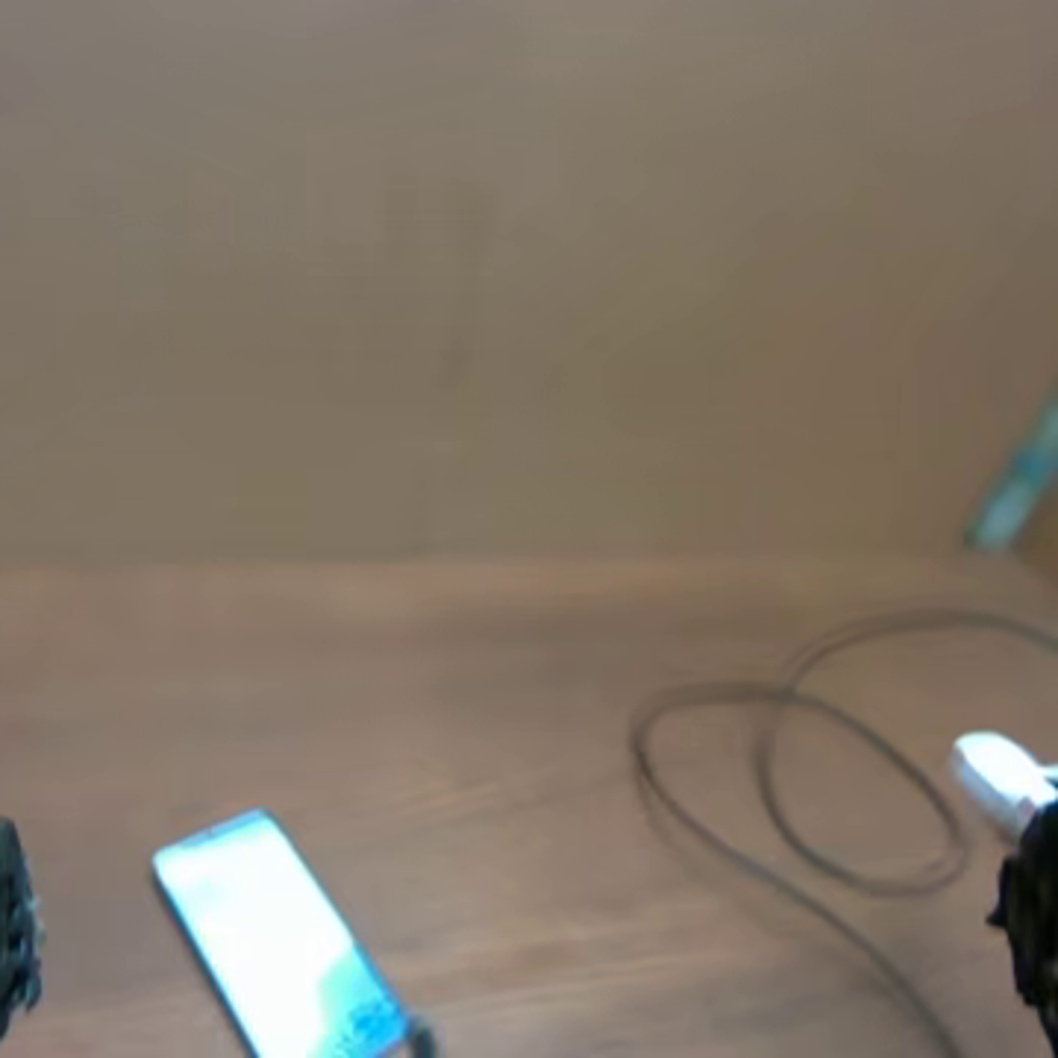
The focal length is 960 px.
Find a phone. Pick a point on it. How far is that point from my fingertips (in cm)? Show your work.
Where the fingertips would meet: at (486, 868), depth ≈ 9.5 cm
Phone: at (312, 1009), depth ≈ 49.3 cm
Forward = object depth − fingertip depth = 49.3 − 9.5 = 39.8 cm
Right of the fingertips ≈ -9.4 cm
Down from the fingertips ≈ 21.5 cm
Straight-line distance = √(forward² + right² + down²) = √(39.8² + (-9.4)² + 21.5²) = 46.2 cm
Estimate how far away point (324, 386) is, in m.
0.744
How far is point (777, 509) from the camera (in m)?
0.992
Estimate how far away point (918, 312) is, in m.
0.907
